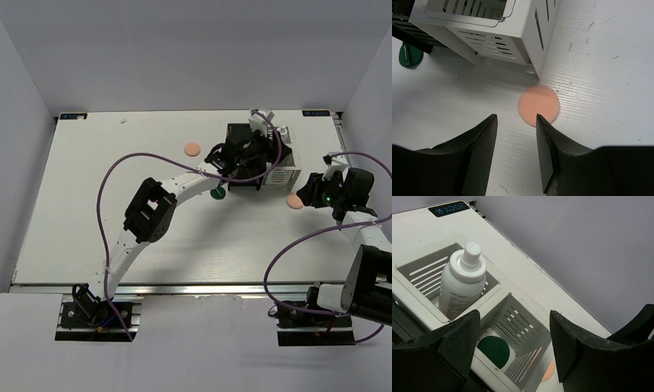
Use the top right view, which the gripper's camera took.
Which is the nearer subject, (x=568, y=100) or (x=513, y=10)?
(x=513, y=10)

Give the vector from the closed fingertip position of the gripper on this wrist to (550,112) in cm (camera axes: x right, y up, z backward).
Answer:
(4.5, -0.1, -7.8)

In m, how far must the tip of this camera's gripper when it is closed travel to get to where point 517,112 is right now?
0.09

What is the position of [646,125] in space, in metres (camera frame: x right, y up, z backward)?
(0.158, -0.033, -0.204)

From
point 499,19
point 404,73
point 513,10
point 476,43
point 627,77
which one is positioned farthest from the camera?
point 404,73

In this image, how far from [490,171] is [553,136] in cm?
18.4

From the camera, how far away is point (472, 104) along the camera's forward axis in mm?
262

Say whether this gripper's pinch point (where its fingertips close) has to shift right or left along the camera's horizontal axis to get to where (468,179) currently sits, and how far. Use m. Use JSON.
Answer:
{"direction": "left", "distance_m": 0.019}

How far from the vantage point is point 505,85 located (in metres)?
0.25

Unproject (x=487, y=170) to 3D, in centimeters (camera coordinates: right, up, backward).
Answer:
(-2.5, -4.9, -11.1)

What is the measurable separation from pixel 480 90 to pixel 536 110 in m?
0.10

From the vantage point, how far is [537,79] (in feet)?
0.80

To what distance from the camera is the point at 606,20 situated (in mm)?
230

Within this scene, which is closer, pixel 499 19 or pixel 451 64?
pixel 499 19

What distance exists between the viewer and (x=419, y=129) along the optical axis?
0.28 meters

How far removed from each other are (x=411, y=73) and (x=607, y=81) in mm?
335

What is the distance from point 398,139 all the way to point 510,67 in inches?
9.38

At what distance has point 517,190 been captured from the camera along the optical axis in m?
0.23

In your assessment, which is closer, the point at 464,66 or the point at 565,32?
the point at 565,32

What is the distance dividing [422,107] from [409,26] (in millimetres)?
139

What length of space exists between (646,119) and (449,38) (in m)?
0.26

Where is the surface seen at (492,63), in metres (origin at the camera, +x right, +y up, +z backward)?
(-0.049, 0.060, -0.262)

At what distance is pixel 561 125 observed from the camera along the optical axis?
22.6cm

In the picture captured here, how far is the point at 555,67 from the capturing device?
0.782ft

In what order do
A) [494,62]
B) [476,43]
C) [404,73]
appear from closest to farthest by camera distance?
1. [476,43]
2. [494,62]
3. [404,73]

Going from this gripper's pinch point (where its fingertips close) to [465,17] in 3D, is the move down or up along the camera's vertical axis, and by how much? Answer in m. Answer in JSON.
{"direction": "up", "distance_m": 0.083}

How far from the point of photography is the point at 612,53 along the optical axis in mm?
223
